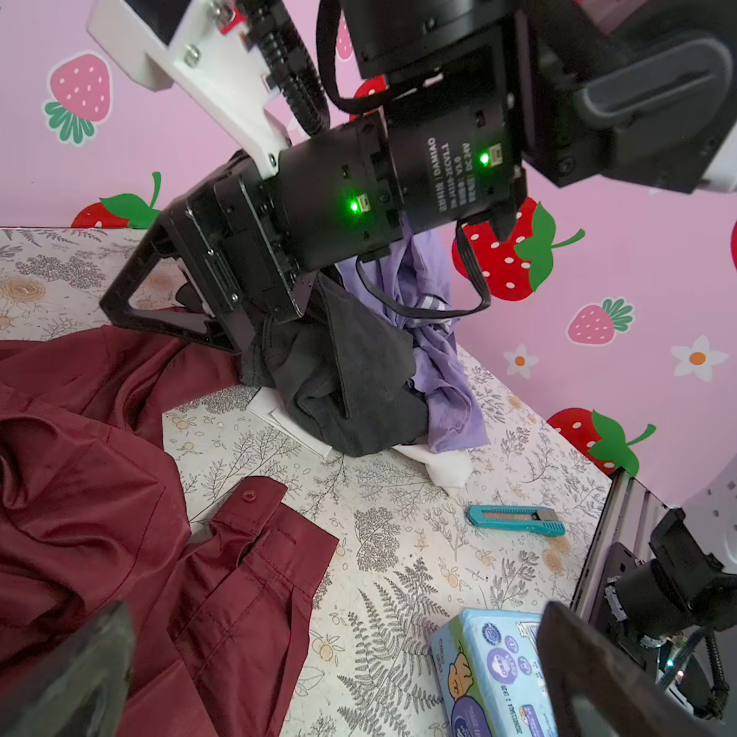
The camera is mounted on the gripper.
Can you confirm the lavender cloth @ (443, 385) lies to the right of the end effector? Write 1 for yes and 0 for no.
1
Approach-axis distance from fingertips to the lavender cloth @ (443, 385), please. Answer in cm.
roughly 34.4 cm
Tell me how much farther the gripper must advance to line up with the black garment @ (336, 362). Answer in cm.
roughly 29.4 cm
